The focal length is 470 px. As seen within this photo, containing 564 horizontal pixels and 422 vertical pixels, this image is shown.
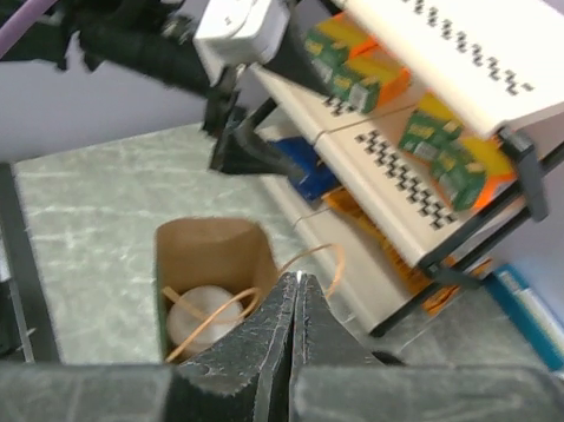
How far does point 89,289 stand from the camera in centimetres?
72.1

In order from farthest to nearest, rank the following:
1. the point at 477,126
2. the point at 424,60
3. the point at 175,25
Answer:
the point at 424,60 → the point at 477,126 → the point at 175,25

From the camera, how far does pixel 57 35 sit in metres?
0.343

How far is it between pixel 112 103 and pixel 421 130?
57.7 cm

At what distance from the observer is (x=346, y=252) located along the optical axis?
0.789 metres

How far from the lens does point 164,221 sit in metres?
0.815

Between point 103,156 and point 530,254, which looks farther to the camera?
point 103,156

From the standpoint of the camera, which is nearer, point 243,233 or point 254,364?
point 254,364

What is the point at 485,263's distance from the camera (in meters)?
0.778

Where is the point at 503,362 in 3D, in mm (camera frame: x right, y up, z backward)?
(361, -248, -723)

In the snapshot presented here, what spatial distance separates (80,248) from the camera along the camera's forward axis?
0.764m

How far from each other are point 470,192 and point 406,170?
0.099 meters

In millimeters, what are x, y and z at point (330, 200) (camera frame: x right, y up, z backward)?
(87, 17, -816)

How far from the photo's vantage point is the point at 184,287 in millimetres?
561

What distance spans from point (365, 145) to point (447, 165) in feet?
0.406

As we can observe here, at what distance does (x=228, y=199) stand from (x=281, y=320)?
0.768 m

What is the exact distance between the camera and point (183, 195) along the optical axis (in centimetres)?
85.7

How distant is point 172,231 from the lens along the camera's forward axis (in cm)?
48.9

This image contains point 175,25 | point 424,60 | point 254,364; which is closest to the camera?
point 254,364

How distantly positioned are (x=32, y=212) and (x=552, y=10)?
0.825m

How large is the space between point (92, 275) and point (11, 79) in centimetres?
34.4

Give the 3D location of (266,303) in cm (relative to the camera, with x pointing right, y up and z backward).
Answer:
(-0.4, -2.3, -11.4)
